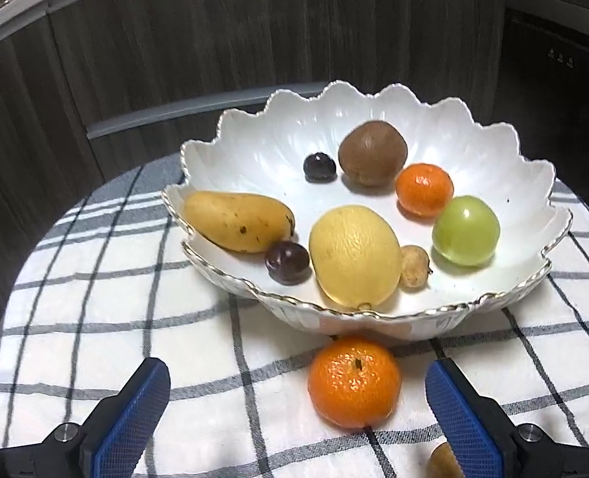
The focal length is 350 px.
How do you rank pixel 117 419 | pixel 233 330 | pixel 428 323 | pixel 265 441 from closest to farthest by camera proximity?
pixel 117 419
pixel 428 323
pixel 265 441
pixel 233 330

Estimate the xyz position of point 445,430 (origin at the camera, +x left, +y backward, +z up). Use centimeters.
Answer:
(-4.6, -8.7, -5.7)

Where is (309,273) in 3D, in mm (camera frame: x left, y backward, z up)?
(-10, -234, -23)

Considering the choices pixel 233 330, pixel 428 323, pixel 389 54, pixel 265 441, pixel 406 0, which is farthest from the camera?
pixel 389 54

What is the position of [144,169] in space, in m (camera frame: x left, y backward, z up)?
(0.181, -0.392, 0.087)

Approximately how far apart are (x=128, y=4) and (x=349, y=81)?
513mm

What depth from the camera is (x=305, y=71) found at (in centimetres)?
69.9

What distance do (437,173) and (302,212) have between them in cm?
11.4

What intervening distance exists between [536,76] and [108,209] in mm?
776

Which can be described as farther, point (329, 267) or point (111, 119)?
point (111, 119)

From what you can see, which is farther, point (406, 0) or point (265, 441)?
point (406, 0)

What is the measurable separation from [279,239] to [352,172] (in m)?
0.096

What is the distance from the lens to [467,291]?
208 millimetres

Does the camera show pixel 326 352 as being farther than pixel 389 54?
No

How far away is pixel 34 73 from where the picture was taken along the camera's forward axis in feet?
1.916

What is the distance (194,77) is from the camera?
68.1 centimetres

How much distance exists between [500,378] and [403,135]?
248mm

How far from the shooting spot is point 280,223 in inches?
9.20

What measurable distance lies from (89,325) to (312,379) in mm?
175

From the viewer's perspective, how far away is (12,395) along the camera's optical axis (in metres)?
0.175

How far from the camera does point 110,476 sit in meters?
0.058

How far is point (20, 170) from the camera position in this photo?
2.426 ft

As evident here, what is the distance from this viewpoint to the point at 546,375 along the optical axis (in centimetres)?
16.5
